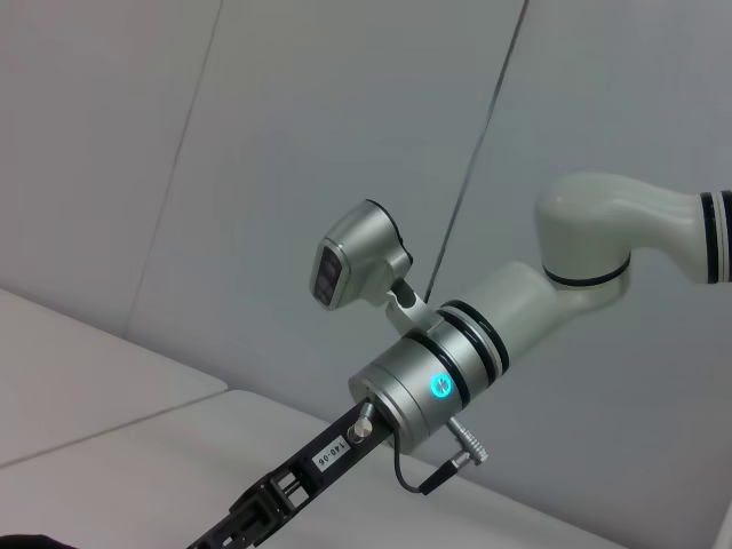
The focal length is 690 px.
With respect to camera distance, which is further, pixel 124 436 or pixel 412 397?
pixel 124 436

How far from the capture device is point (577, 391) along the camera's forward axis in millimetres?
818

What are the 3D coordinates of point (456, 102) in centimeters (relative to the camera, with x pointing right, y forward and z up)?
(12.0, 85.1, 21.5)

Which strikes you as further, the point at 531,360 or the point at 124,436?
the point at 531,360

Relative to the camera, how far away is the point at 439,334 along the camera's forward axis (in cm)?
48.1

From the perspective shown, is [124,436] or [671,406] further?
[671,406]

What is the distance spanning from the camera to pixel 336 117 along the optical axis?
0.89 meters

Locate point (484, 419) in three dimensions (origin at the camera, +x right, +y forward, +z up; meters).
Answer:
(0.152, 0.844, -0.170)

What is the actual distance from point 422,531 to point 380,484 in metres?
0.09

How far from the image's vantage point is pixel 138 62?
0.95 m

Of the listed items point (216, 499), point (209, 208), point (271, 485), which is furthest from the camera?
point (209, 208)

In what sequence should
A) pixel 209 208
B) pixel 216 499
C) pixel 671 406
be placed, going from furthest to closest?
pixel 209 208
pixel 671 406
pixel 216 499

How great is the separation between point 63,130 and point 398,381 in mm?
737

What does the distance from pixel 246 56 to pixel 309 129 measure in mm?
131

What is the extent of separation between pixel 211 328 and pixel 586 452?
496mm

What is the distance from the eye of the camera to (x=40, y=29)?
0.99 m

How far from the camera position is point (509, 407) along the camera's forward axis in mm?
837

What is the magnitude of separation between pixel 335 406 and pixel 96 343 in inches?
12.43

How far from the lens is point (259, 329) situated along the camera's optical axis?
91.8 centimetres

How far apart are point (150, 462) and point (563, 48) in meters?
0.64

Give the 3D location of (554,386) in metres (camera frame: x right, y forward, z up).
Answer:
(0.231, 0.824, -0.126)

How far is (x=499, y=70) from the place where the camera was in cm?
83.9

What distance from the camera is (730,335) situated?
2.551 feet
